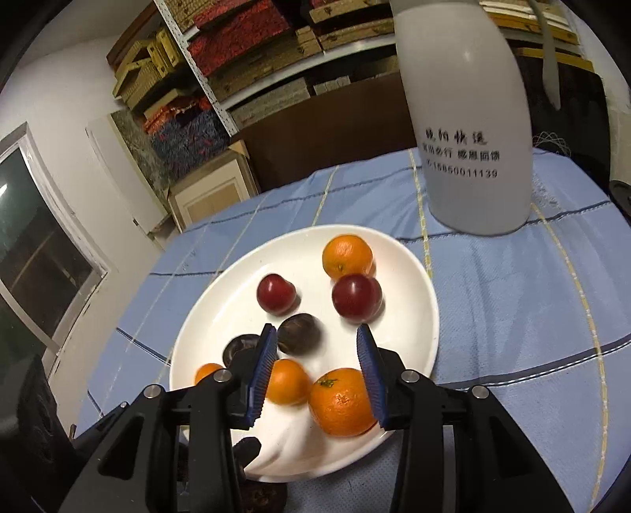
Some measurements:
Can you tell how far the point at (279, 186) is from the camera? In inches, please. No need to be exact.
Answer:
43 in
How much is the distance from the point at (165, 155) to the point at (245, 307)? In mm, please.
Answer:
1467 mm
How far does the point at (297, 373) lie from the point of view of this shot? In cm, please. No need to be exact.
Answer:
16 cm
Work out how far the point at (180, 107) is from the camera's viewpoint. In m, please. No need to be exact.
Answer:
1.07 m
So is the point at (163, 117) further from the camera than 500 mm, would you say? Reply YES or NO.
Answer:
YES
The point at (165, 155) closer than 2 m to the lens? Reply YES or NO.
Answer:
YES
